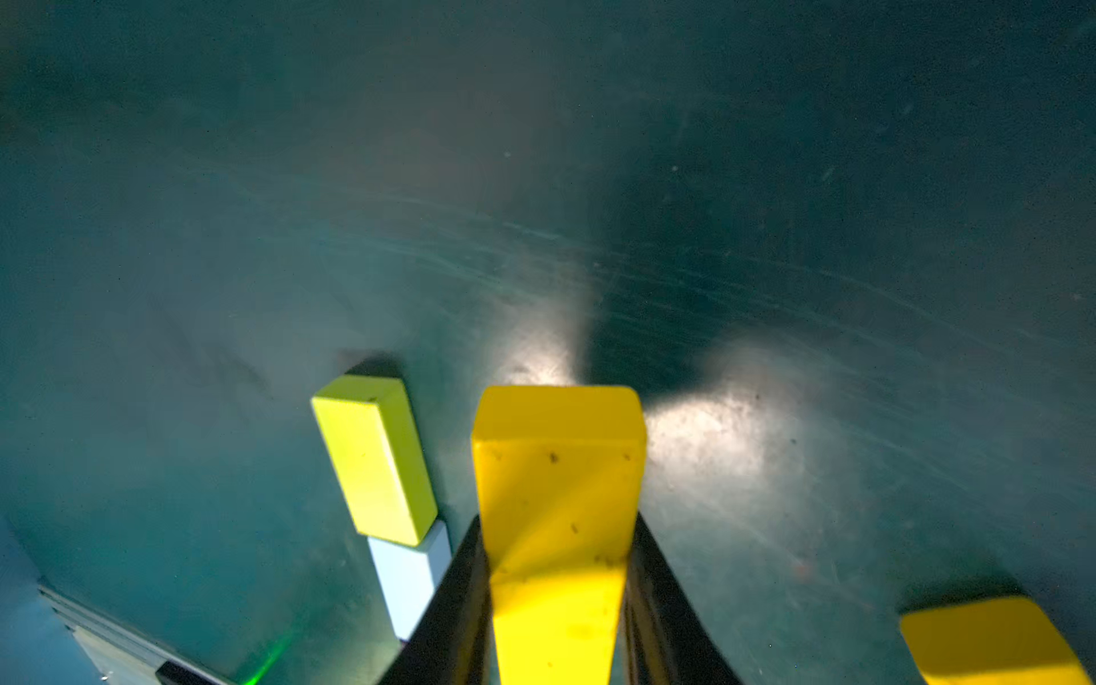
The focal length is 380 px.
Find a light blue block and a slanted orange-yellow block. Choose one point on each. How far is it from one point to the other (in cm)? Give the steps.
Light blue block: at (409, 567), depth ~ 14.8 cm
Slanted orange-yellow block: at (557, 440), depth ~ 6.6 cm
Offset across the image ~ 8.7 cm
Depth offset = 14.8 - 6.6 = 8.2 cm
Distance = sqrt(offset across the image**2 + depth offset**2) = sqrt(8.7**2 + 8.2**2) = 12.0 cm
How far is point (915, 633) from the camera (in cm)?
10.2
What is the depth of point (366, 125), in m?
0.104
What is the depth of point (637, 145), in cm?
8.5
